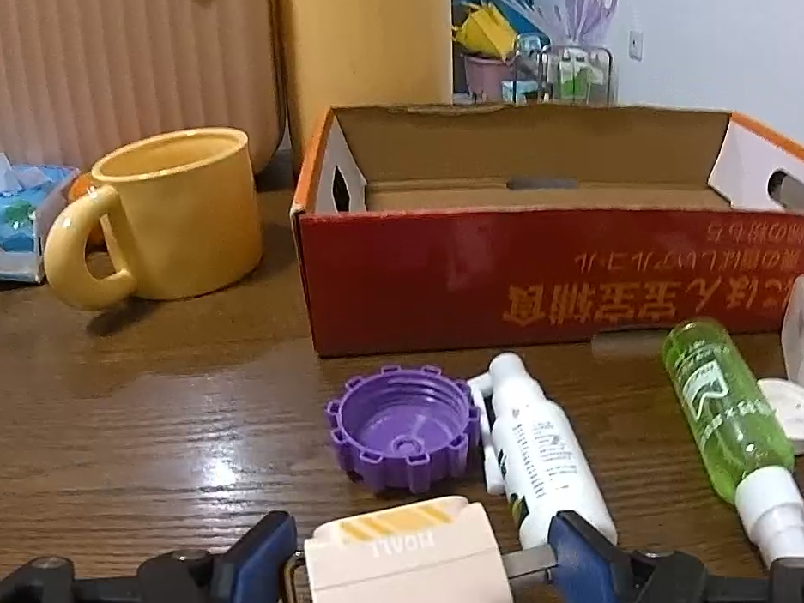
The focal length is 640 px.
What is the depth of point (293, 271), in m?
0.369
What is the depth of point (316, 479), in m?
0.230
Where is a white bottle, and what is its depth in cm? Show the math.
Position in the image: (548, 477)
Edges: (500, 467), (576, 442)
Apparent size = sqrt((576 - 500)**2 + (467 - 442)**2) = 80 px
Actual size ~ 2.6 cm
Depth = focal length * actual size / apparent size = 640 * 2.6 / 80 = 20.8 cm
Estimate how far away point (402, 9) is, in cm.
42.8
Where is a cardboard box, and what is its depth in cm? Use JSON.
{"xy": [501, 226], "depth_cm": 25.7}
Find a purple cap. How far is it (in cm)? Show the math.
Position in the image: (406, 427)
Edges: (331, 427), (478, 430)
Apparent size = sqrt((478 - 331)**2 + (430 - 427)**2) = 147 px
Actual size ~ 5.2 cm
Depth = focal length * actual size / apparent size = 640 * 5.2 / 147 = 22.6 cm
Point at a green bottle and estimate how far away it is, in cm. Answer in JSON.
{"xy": [744, 446], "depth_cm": 20.0}
